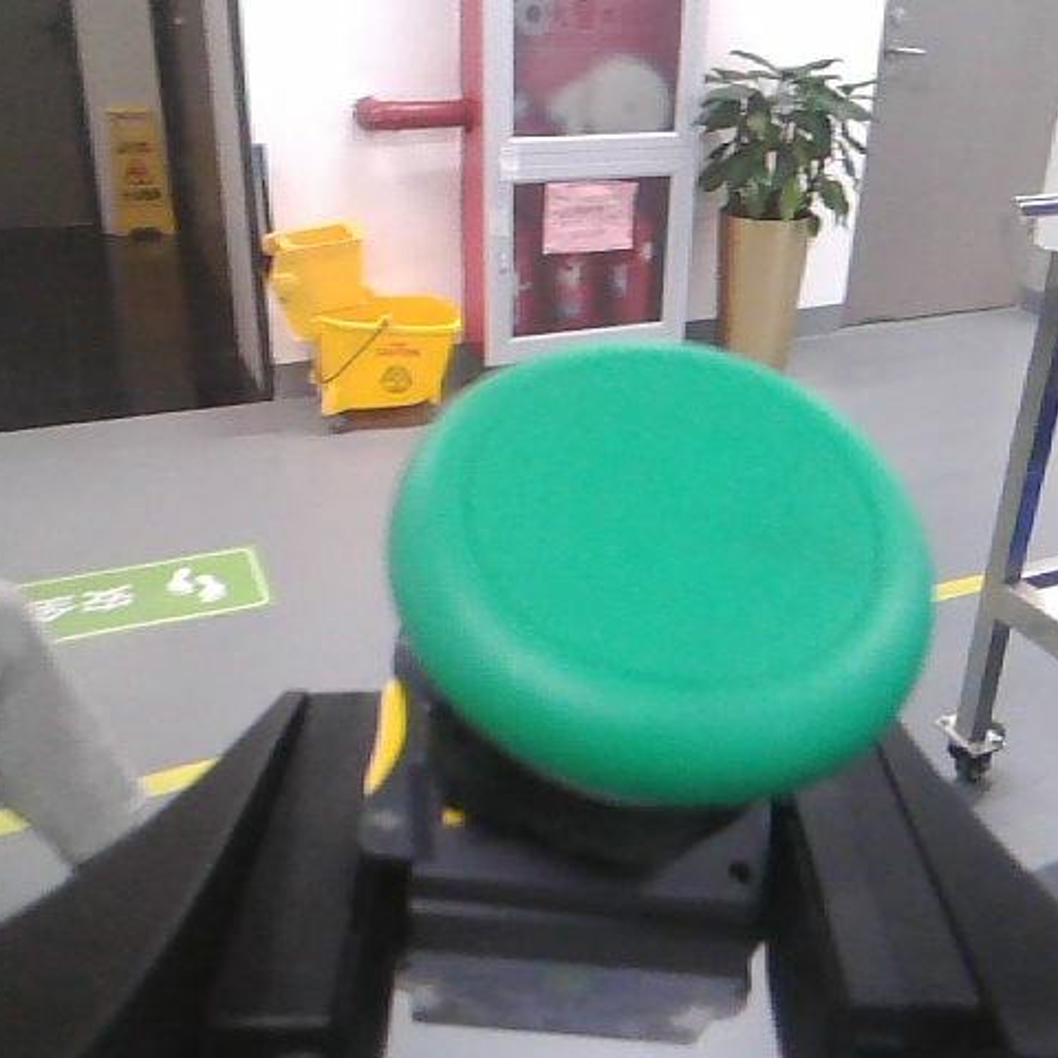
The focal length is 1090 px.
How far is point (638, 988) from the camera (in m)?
0.098
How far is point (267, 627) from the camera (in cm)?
219.4
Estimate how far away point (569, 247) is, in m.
3.321
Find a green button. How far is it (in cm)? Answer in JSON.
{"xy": [660, 571], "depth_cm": 8.3}
